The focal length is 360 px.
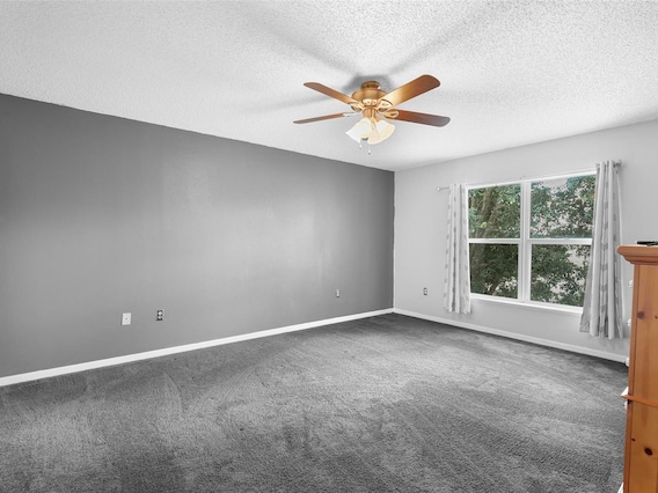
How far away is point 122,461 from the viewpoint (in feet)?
6.32

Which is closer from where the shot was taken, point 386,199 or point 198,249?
point 198,249

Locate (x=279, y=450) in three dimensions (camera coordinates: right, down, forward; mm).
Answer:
(-278, 1157, 2024)

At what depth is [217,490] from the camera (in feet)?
5.61

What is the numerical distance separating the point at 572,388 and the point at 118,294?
4.12 m

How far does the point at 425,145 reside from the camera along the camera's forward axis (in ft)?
14.1

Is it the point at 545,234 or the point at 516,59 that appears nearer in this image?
the point at 516,59

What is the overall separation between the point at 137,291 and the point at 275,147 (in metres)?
2.32

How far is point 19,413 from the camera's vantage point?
7.98 feet

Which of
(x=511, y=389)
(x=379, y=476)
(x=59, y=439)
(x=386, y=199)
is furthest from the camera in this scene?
(x=386, y=199)

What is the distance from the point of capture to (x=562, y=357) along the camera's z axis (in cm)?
369

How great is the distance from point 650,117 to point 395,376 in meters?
3.37

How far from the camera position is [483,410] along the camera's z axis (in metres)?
2.52

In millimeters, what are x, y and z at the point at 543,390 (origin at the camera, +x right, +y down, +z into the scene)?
(1725, 1158, 2863)

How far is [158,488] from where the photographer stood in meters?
1.71

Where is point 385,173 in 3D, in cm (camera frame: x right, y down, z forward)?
(92, -120, 582)

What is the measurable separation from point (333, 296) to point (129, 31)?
12.8ft

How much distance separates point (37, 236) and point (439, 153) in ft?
14.5

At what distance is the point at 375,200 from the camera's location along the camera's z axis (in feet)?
18.7

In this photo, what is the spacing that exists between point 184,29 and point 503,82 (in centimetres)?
218

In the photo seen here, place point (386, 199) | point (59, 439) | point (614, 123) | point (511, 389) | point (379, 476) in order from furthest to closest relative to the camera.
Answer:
point (386, 199)
point (614, 123)
point (511, 389)
point (59, 439)
point (379, 476)

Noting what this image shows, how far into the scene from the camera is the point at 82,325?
10.7 ft
